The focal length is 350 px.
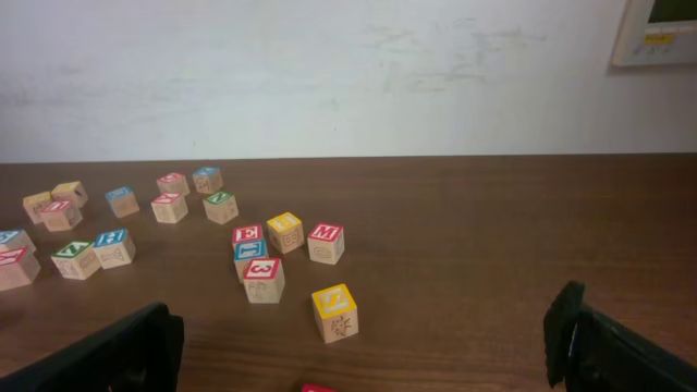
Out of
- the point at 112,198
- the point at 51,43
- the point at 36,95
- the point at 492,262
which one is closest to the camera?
the point at 492,262

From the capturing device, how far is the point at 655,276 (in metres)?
0.339

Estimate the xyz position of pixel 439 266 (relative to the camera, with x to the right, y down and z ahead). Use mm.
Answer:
(98, 75, 370)

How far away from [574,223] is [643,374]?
0.419m

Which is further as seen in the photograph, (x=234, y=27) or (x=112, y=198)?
(x=234, y=27)

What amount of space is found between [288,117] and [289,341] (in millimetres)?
407

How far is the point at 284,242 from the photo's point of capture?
39.8 centimetres

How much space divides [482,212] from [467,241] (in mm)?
67

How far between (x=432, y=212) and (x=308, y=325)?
0.227 m

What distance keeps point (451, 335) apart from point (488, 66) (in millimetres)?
417

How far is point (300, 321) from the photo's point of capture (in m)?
0.317

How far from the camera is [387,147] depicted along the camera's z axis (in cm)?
61.8

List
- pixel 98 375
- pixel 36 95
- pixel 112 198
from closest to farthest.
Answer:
pixel 98 375 → pixel 112 198 → pixel 36 95

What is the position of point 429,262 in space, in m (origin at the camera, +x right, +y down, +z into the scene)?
(0.090, 0.072, 0.376)

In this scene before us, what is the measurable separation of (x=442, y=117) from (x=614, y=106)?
260mm

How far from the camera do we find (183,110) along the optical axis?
62.0 cm

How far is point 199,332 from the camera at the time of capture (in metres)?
0.312

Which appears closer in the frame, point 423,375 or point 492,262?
point 423,375

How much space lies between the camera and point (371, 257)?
0.389 metres

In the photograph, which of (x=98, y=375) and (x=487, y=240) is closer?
(x=98, y=375)

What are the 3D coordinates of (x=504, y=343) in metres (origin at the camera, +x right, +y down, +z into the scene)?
(0.129, 0.120, 0.284)

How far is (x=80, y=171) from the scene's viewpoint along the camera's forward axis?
2.137 feet

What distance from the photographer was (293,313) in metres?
0.326
